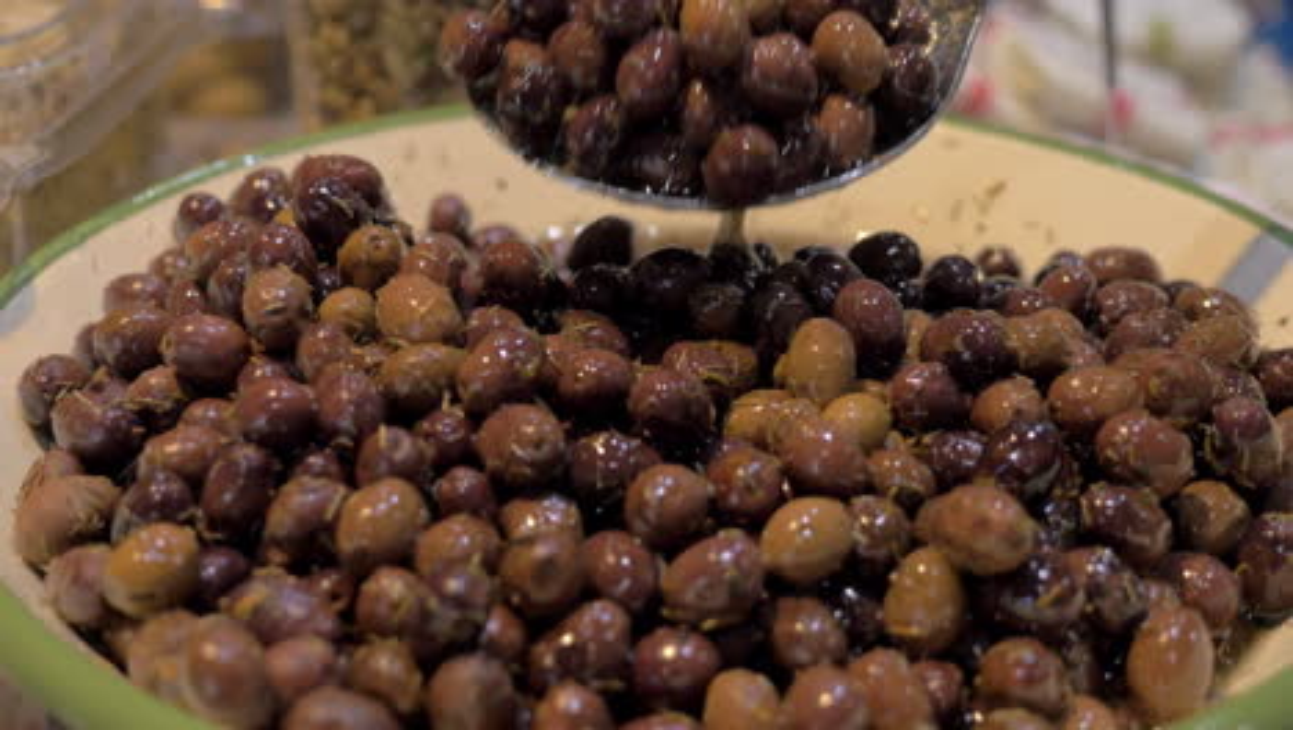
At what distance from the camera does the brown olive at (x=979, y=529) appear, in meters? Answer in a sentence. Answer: The distance from the camera to the brown olive at (x=979, y=529) comes out to 0.379 metres.
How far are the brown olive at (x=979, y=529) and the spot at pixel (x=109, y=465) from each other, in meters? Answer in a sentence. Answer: Going straight from the brown olive at (x=979, y=529) to the spot at pixel (x=109, y=465) covers 0.169 metres.
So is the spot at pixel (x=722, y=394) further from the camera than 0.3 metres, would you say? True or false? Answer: True
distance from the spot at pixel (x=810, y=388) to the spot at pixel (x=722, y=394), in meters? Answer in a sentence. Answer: The spot at pixel (x=722, y=394) lies at a distance from the spot at pixel (x=810, y=388) of about 0.018 metres.
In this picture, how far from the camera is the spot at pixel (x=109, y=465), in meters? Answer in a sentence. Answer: Looking through the camera, the spot at pixel (x=109, y=465) is about 0.422 metres away.
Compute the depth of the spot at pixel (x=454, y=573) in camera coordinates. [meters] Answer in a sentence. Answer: The distance from the camera to the spot at pixel (x=454, y=573) is 0.373 metres.
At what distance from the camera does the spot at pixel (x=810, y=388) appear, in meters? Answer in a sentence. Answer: The distance from the camera to the spot at pixel (x=810, y=388) comes out to 0.427 metres.
